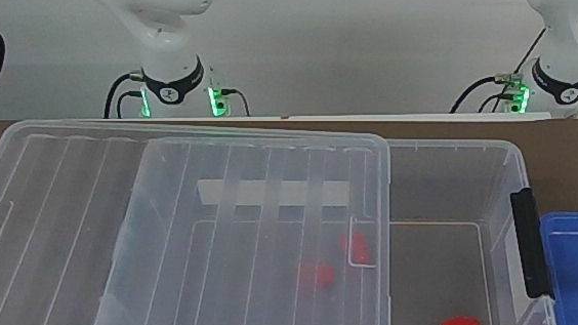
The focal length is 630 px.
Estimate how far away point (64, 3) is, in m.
1.702
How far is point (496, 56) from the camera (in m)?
1.916
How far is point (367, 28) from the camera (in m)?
1.811
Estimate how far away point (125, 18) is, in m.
1.145
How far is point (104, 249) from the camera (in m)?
0.838
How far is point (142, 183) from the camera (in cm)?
90.6
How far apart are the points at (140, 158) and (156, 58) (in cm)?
36.9
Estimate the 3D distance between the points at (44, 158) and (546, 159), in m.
0.861
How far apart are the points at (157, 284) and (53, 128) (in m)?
0.332
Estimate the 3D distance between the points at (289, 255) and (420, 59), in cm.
124.7
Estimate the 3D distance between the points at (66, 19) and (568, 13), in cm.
136.0
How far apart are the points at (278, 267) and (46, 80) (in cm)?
148.1
